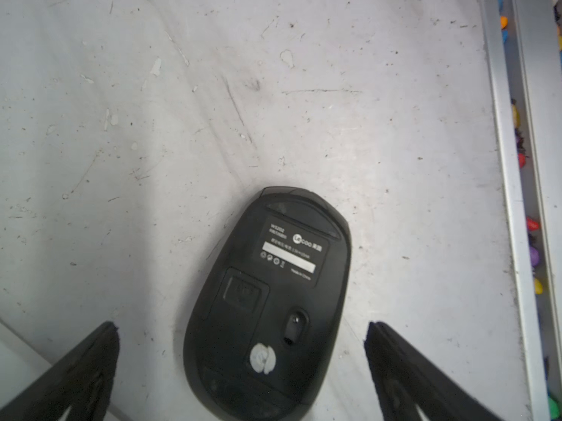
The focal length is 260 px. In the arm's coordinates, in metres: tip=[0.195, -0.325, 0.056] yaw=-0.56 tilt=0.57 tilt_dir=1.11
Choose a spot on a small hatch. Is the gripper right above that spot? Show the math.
Small hatch: pixel (242, 293)
Where the gripper would land: (249, 323)
Error right in the picture: about -0.002 m
Error up in the picture: about 0.011 m
Picture right, in the arm's axes = (cos(yaw), sin(yaw)) = (cos(-0.56), sin(-0.56)) = (0.847, -0.531)
Picture up, in the arm's axes = (-sin(yaw), cos(yaw)) = (0.531, 0.847)
Move = error right * picture right + error up * picture up = -0.002 * (0.847, -0.531) + 0.011 * (0.531, 0.847) = (0.004, 0.010) m
Goal = tip + move = (0.195, -0.325) + (0.004, 0.010) = (0.199, -0.315) m
Length of the move = sqrt(0.004^2 + 0.010^2) = 0.011 m
Lined up (within 0.02 m)? 0.011 < 0.02, so yes
